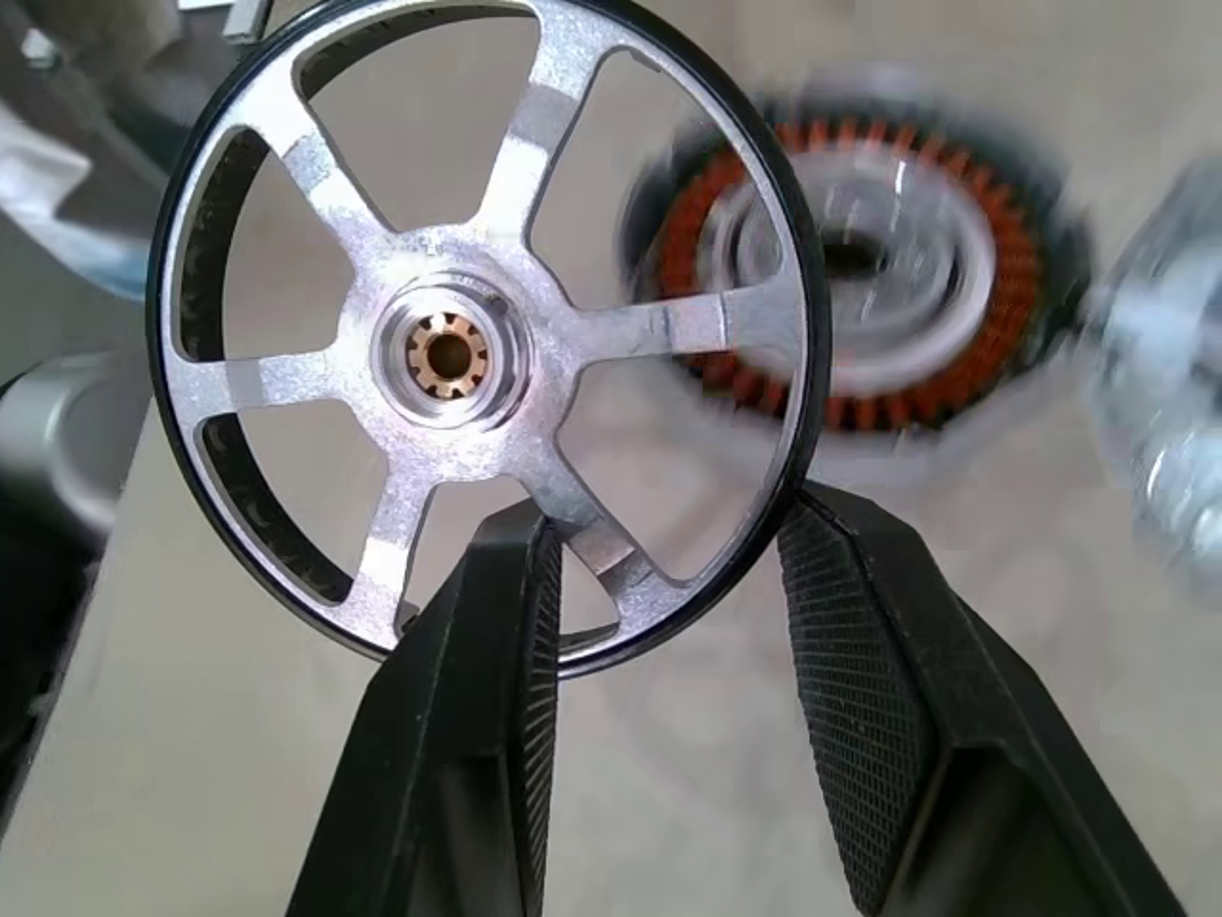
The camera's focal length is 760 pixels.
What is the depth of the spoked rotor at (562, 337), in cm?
9.2
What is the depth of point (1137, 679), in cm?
14.0
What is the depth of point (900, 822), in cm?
6.2
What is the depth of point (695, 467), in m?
0.158
